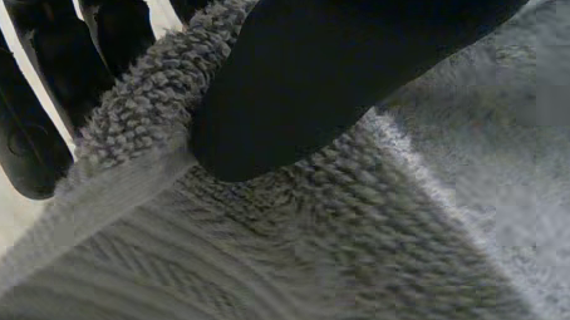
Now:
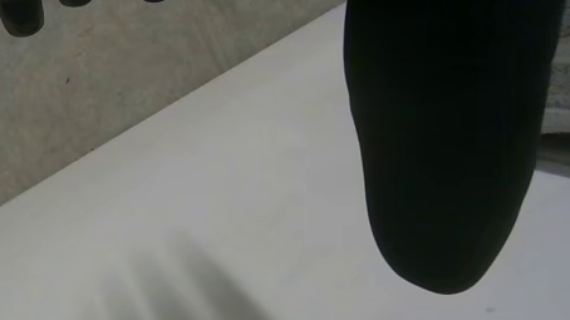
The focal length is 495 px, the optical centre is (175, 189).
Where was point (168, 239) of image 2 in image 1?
out of view
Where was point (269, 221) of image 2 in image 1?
out of view
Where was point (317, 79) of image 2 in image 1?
out of view
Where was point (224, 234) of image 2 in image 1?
out of view
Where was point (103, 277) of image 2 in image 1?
out of view
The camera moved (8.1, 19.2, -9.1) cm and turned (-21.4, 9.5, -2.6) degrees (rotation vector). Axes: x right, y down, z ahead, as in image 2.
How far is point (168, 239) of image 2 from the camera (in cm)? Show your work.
In image 1: out of view, so can't triangulate
Estimated depth: about 34.3 cm
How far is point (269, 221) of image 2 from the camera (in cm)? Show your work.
In image 1: out of view, so can't triangulate
Estimated depth: about 30.1 cm
